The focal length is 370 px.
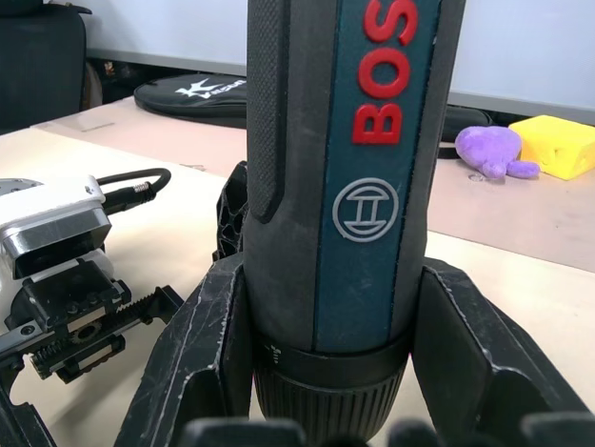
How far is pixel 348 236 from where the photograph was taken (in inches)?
2.57

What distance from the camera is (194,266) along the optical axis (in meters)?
0.313

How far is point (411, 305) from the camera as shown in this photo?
0.257 feet

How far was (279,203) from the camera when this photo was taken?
0.066m

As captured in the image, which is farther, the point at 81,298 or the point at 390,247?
the point at 81,298

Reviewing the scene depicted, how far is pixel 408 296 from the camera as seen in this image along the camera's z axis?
0.248 ft

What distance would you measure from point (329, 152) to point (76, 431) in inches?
8.93

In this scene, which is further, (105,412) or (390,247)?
(105,412)

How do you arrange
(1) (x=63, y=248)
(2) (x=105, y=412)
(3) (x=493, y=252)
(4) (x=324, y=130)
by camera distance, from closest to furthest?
(4) (x=324, y=130), (1) (x=63, y=248), (2) (x=105, y=412), (3) (x=493, y=252)

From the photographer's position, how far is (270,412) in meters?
0.086

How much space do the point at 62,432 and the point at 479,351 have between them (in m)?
0.232

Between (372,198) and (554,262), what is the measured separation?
0.333 metres

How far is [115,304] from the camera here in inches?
7.82

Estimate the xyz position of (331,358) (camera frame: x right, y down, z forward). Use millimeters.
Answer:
(7, 26, 74)

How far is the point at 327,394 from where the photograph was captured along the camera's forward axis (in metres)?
0.077

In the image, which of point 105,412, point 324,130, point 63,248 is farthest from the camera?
point 105,412

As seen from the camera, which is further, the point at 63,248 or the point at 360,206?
the point at 63,248

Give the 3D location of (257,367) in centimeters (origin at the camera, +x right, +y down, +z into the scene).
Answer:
(-0.9, 3.2, 8.4)

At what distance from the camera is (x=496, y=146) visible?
0.459m

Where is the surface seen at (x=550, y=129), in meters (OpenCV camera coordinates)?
(0.335, -0.125, 0.489)

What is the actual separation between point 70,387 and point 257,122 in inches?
9.29

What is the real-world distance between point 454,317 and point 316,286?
2.5cm
